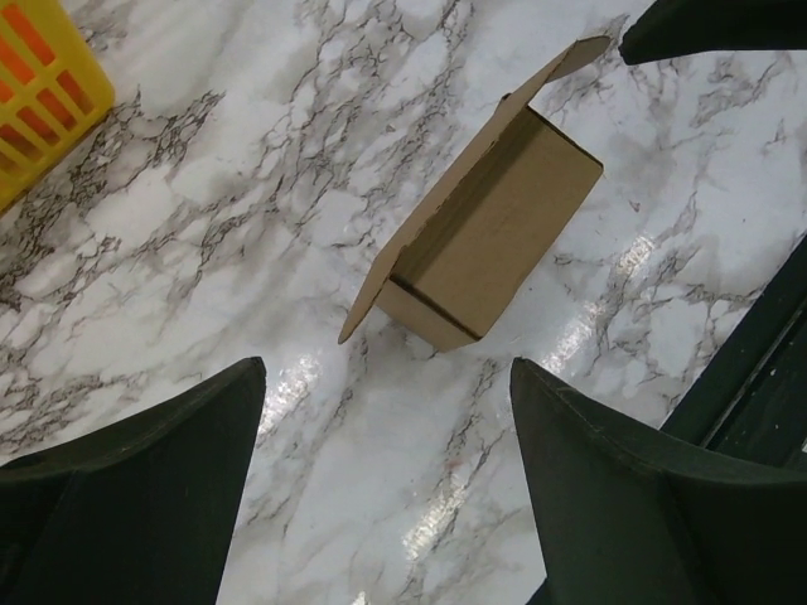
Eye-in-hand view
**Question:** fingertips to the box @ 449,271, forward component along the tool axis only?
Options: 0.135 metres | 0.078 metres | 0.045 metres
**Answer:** 0.078 metres

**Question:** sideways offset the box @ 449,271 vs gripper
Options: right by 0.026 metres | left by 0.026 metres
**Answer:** right by 0.026 metres

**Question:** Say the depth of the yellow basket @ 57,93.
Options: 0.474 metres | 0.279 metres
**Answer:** 0.279 metres

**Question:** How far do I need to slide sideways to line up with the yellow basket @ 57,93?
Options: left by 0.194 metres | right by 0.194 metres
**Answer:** left by 0.194 metres

